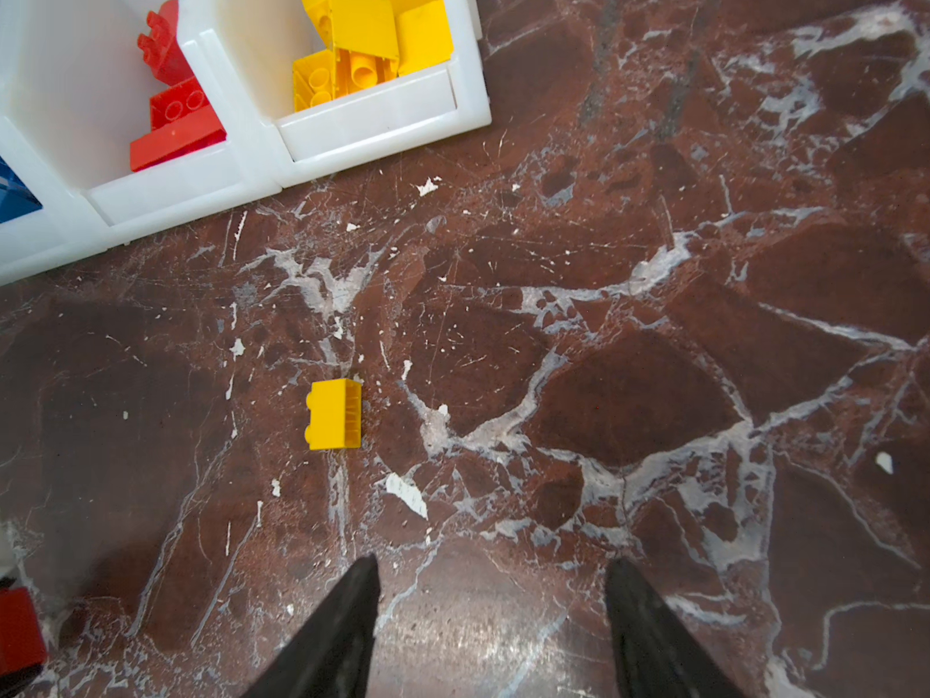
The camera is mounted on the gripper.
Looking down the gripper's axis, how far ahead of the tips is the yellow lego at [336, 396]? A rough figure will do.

10 cm

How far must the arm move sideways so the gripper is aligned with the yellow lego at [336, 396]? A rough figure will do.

7 cm to the left

